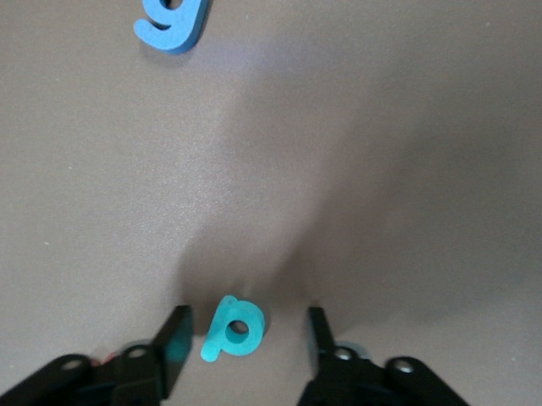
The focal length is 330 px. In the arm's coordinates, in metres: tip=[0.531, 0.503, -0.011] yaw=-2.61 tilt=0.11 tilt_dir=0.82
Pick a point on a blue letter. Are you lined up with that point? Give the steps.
Blue letter: pixel (174, 21)
Where the gripper would land: (251, 323)
Error right in the image ~ -0.025 m
Error up in the image ~ 0.137 m
Image right, in the arm's axes = (cos(yaw), sin(yaw)) = (cos(-2.61), sin(-2.61)) = (-0.862, -0.507)
Image up, in the arm's axes = (-sin(yaw), cos(yaw)) = (0.507, -0.862)
Move = error right * image right + error up * image up = -0.025 * (-0.862, -0.507) + 0.137 * (0.507, -0.862) = (0.091, -0.105) m
New position = tip + move = (0.531, 0.503) + (0.091, -0.105) = (0.622, 0.398) m
Distance to move = sqrt(0.091**2 + (-0.105)**2) = 0.139 m
Lined up (within 0.02 m)? 0.139 >= 0.02, so no
